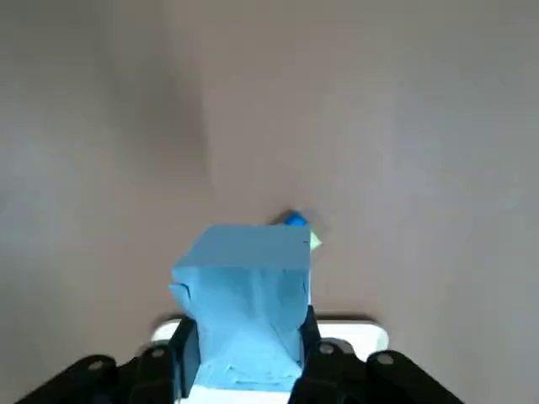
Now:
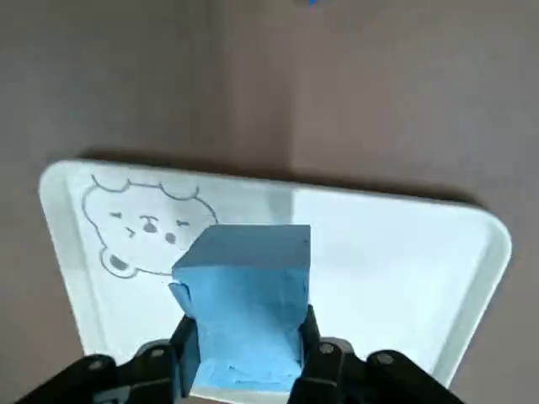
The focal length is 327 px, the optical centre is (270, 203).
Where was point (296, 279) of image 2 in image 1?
moved
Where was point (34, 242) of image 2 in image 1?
hidden
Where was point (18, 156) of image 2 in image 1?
[136, 327]
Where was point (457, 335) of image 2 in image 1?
hidden
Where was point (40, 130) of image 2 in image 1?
[151, 314]
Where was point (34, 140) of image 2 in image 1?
[147, 319]
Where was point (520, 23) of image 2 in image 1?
[368, 264]
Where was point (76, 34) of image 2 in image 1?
hidden
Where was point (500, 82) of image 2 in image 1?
[366, 281]
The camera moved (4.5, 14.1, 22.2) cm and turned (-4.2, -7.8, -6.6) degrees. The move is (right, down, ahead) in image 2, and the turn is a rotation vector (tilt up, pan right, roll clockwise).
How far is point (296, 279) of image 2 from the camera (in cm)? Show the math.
In image 1: it moved, so can't triangulate
Depth ≈ 12.1 cm
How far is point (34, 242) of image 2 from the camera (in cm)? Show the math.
In image 1: hidden, so can't triangulate
Depth ≈ 25.6 cm
